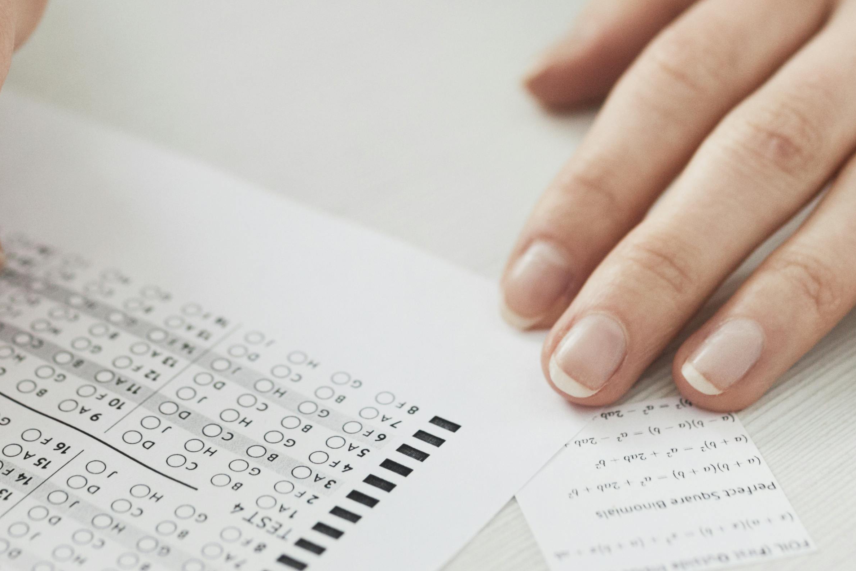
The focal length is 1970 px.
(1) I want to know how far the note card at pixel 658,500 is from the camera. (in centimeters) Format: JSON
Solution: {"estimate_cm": 28.1}
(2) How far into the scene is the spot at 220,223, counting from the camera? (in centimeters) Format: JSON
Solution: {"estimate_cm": 33.6}
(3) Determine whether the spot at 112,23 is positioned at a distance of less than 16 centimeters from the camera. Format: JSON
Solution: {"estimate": false}
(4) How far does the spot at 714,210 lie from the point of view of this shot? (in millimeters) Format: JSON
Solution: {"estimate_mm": 315}
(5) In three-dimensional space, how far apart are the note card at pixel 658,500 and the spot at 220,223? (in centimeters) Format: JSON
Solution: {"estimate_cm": 9.3}
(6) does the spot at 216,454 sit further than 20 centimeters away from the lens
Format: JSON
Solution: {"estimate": true}
